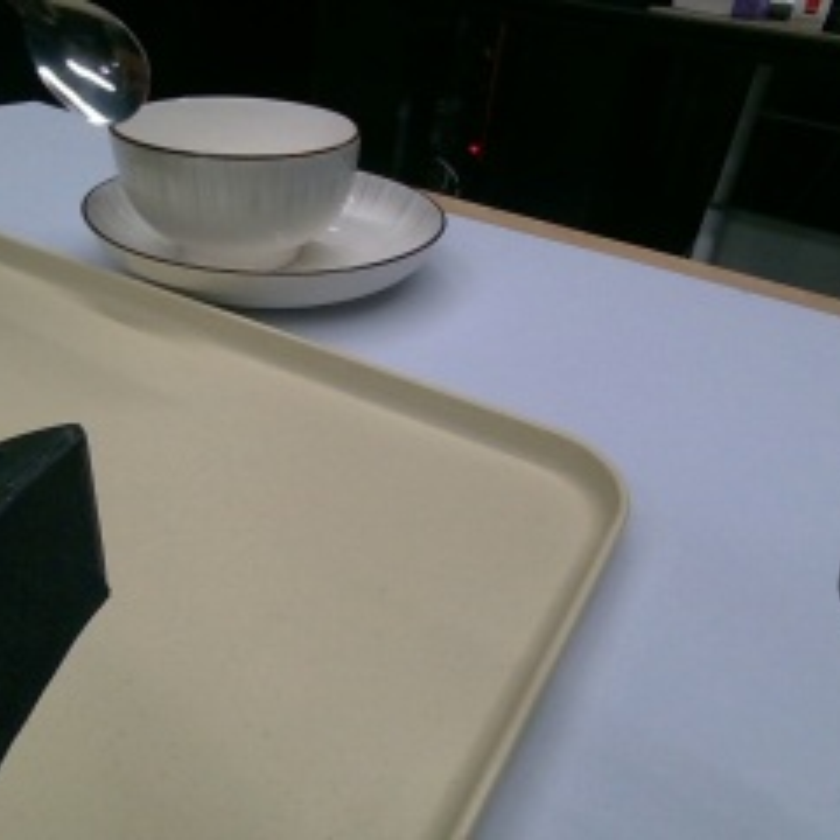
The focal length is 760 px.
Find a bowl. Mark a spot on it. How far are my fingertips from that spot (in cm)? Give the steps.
Where the fingertips would meet: at (461, 463), depth ≈ 11.2 cm
Bowl: at (236, 166), depth ≈ 30.7 cm
Ahead = object depth - fingertip depth = 30.7 - 11.2 = 19.5 cm
Right of the fingertips ≈ -7.6 cm
Down from the fingertips ≈ -10.9 cm
Total distance = sqrt(ahead^2 + right^2 + down^2) = sqrt(19.5^2 + (-7.6)^2 + (-10.9)^2) = 23.6 cm
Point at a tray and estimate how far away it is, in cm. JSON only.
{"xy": [362, 530], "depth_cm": 22.9}
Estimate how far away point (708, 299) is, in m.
0.407
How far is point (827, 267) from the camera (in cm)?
152.0
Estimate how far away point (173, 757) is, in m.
0.165
